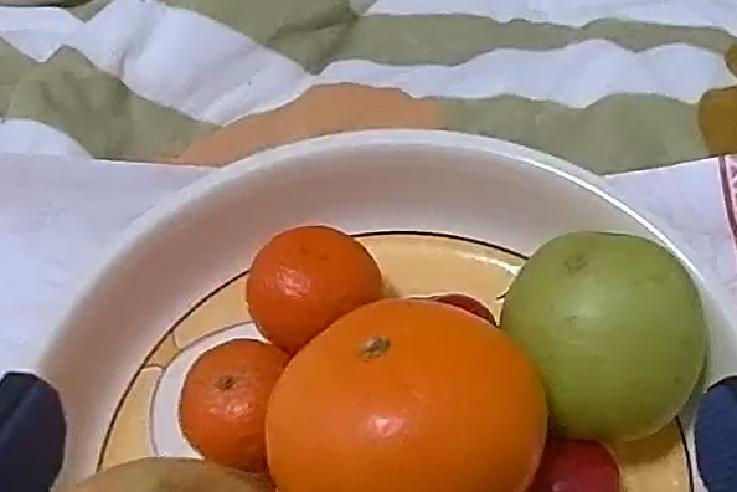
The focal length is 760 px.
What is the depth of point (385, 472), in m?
0.135
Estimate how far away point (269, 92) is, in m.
0.545
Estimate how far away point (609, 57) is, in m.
0.467
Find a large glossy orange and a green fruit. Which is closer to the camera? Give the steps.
Large glossy orange: at (407, 424), depth ≈ 13.7 cm
Green fruit: at (607, 312), depth ≈ 16.0 cm
Depths: 13.7 < 16.0
Closer to the camera: large glossy orange
